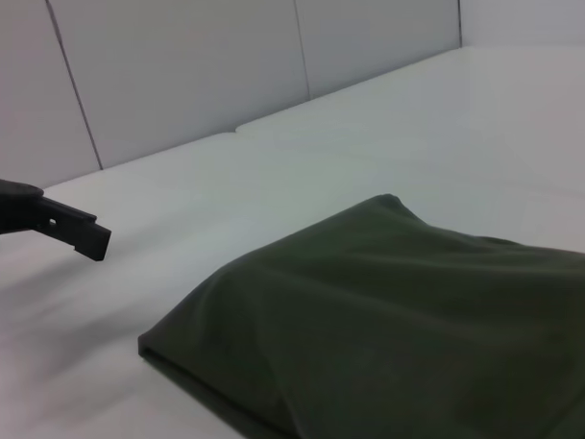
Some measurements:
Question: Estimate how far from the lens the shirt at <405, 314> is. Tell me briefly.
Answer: The shirt at <405, 314> sits 34.2 cm from the camera.

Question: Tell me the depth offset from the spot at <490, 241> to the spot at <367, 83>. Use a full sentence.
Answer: The difference in camera distance, the spot at <367, 83> minus the spot at <490, 241>, is 65.7 cm.

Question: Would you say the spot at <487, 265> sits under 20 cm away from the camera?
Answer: No.

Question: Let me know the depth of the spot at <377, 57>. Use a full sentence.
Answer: In camera coordinates, the spot at <377, 57> has a depth of 109.8 cm.

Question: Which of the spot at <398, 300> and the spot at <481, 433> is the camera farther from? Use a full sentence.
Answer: Of the spot at <398, 300> and the spot at <481, 433>, the one sitting further away is the spot at <398, 300>.

